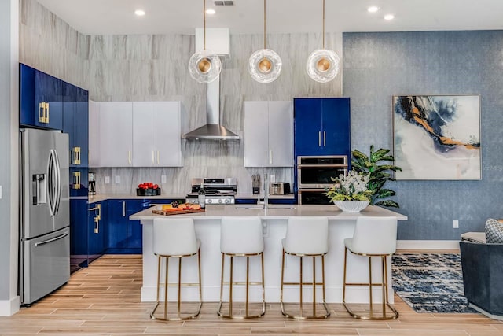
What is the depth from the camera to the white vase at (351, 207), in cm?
389.1
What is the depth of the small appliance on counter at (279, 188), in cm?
616.4
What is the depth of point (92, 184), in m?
6.27
